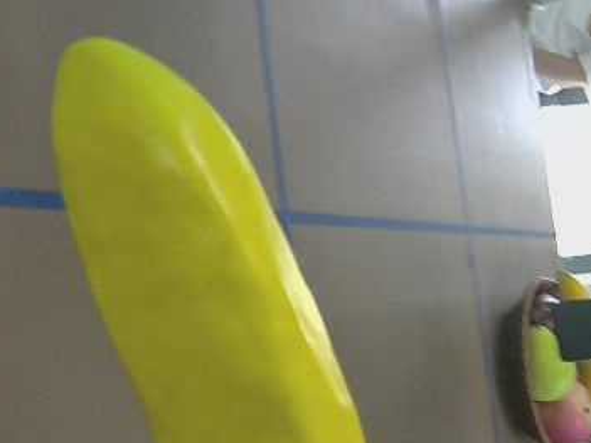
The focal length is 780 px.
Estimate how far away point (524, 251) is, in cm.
110.9
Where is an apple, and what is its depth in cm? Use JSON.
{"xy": [568, 418], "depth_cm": 95.1}
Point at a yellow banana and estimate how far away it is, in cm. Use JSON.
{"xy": [209, 312], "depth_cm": 14.5}
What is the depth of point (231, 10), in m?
0.591
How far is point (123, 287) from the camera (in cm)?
15.1
